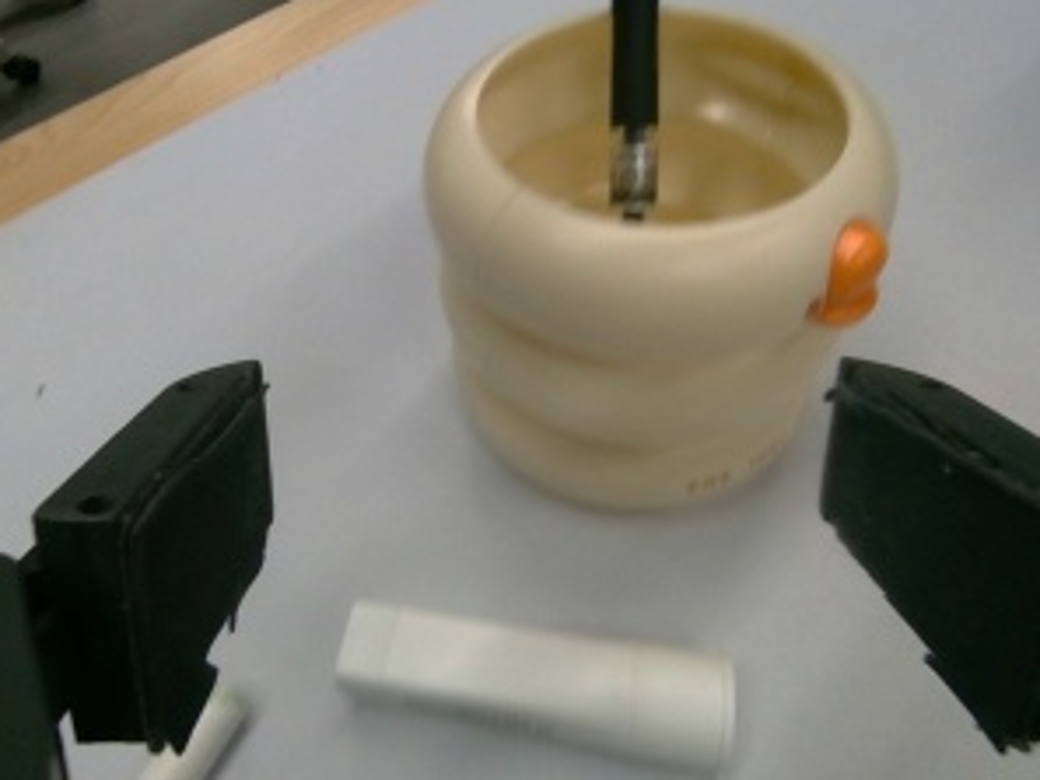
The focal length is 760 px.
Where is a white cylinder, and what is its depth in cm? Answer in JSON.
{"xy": [534, 683], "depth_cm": 16.8}
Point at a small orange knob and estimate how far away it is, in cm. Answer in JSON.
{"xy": [849, 271], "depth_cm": 14.2}
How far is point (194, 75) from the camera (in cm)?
40.7
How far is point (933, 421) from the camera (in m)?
0.08
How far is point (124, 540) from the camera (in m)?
0.06
